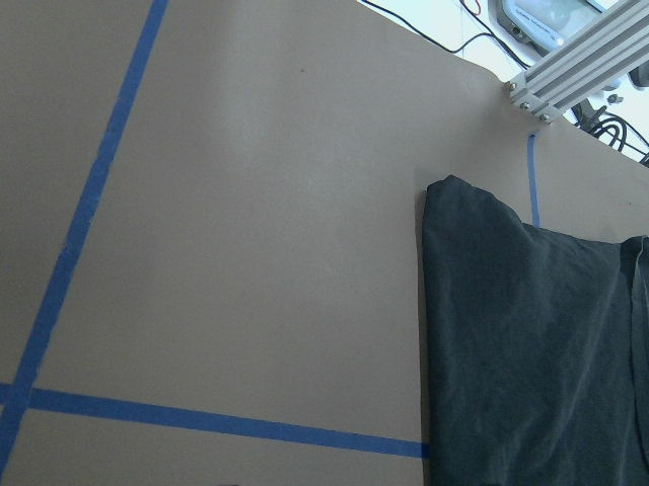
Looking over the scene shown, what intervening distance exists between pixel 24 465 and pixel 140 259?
12.0cm

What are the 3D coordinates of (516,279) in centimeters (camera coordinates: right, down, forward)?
(18.0, 3.2, 44.4)

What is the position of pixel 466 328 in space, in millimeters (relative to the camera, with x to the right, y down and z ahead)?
(118, 69, 393)

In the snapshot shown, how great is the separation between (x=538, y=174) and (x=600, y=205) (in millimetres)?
108

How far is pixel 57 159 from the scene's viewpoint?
0.284 m

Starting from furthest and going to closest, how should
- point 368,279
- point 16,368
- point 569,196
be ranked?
point 569,196
point 368,279
point 16,368

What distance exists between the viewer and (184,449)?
0.869 ft

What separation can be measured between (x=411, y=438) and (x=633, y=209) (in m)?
0.462

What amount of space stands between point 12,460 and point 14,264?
0.327 feet

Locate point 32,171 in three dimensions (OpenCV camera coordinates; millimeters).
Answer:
(-171, -44, 276)

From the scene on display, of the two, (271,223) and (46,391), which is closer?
(46,391)

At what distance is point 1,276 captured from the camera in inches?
9.87

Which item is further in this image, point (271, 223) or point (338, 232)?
point (338, 232)

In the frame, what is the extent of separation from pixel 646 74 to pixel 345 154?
3.091ft

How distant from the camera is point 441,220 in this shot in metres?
0.422

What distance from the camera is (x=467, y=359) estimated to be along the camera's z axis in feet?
1.254

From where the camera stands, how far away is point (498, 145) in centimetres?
50.4

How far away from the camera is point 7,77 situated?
0.939ft

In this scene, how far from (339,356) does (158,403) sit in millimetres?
123

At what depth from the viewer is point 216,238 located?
31.6 cm

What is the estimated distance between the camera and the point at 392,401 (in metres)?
0.340

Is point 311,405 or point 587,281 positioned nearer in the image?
point 311,405

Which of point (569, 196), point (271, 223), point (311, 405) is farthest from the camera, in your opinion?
point (569, 196)
